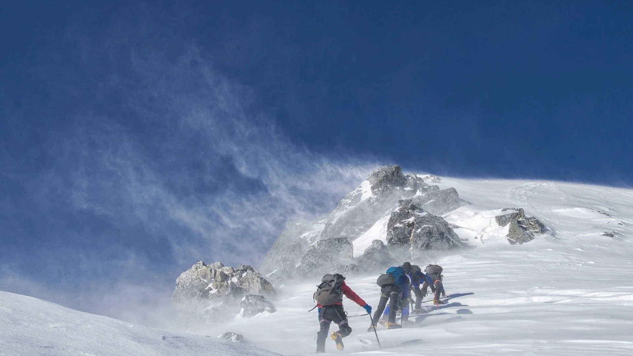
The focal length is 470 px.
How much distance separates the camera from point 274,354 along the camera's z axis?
20.5 feet

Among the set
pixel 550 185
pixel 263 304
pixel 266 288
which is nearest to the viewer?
pixel 263 304

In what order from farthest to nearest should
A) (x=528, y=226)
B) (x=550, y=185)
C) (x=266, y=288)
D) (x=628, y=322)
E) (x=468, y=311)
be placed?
(x=550, y=185)
(x=528, y=226)
(x=266, y=288)
(x=468, y=311)
(x=628, y=322)

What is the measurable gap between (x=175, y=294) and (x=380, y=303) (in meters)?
23.1

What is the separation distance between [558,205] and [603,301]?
120ft

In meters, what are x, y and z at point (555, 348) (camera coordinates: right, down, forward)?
(3.78, 2.70, 7.36)

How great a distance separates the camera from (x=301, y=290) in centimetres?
2772

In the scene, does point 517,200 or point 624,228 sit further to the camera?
point 517,200

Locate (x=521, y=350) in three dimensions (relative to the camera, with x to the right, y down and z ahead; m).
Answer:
(3.24, 2.73, 7.36)

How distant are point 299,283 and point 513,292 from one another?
662 inches

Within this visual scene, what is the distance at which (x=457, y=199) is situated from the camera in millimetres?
46219

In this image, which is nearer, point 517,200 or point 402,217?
point 402,217

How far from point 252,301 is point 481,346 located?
1644 centimetres

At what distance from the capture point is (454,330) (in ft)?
33.6

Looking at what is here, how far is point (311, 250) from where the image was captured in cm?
3506

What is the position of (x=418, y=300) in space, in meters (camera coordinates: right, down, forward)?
(3.41, 4.08, 15.52)

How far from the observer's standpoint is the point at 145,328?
6.02 meters

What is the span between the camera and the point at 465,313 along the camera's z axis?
1386 cm

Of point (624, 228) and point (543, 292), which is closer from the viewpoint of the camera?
point (543, 292)

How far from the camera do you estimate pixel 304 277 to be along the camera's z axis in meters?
32.5

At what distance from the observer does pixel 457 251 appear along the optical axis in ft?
110

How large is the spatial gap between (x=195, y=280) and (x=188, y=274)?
52.6 inches

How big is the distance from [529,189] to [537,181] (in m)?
8.31
